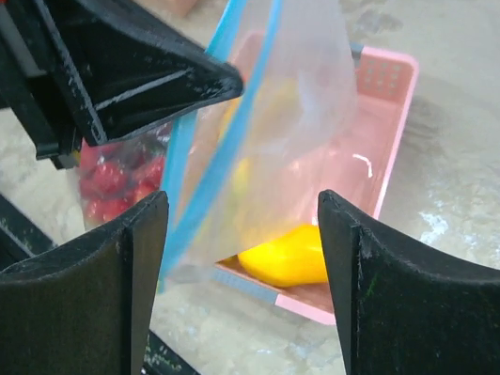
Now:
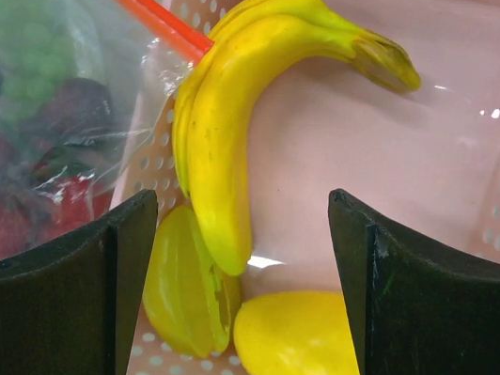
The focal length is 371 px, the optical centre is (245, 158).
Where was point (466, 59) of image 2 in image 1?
[363, 119]
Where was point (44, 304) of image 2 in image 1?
on the gripper
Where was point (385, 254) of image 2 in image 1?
on the gripper
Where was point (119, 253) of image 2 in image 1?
on the gripper
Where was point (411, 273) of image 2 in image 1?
on the gripper
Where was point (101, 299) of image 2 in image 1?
on the gripper
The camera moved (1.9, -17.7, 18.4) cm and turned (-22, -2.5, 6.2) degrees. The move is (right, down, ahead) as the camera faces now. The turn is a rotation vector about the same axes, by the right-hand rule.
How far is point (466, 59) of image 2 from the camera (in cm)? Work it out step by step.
Match in image 1: (363, 119)
Lens distortion: small
Corrected for the turn = (363, 119) rotated by (22, 2.5, -6.2) degrees = (384, -58)
Parallax in y = -58 - 59 = -117 px
Pixels from centre = -58 - 158 = -216 px
Depth = (focal length * move down - pixels from centre * move ahead) / parallax = (371 * (-17.7) - (-216) * 18.4) / (-117) = (-6566.7 - (-3974.4)) / (-117) = -2592.3 / (-117) = 22.2 cm
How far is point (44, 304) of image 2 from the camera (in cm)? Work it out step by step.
Match in image 1: it moves with the camera, so can't triangulate
Depth ~ 6.7 cm
